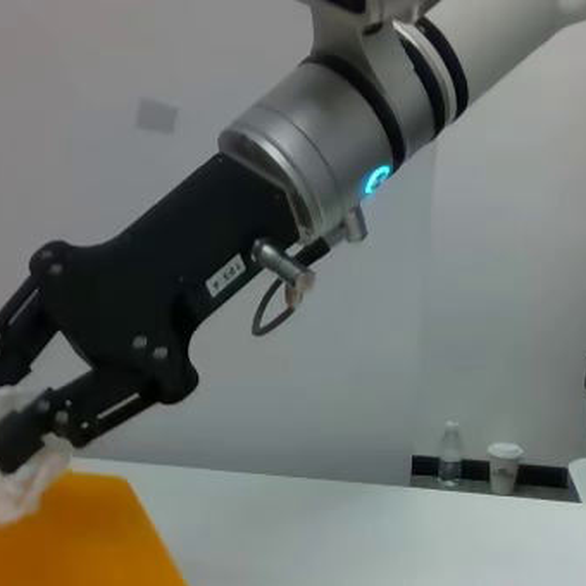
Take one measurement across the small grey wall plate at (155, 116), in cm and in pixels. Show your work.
Real span ≈ 3.0 cm
Edges: (136, 111), (176, 121)
Span in pixels = √((176 - 136)² + (121 - 111)²) = 41 px
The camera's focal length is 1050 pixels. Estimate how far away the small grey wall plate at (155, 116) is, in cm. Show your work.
Depth = focal length · real span / span in pixels = 1050 · 3.0 / 41 = 76.8 cm
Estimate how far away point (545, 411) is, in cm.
271.6
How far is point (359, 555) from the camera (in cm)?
65.6
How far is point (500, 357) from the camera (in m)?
2.70
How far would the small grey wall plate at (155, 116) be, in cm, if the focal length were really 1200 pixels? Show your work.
Depth = focal length · real span / span in pixels = 1200 · 3.0 / 41 = 87.8 cm
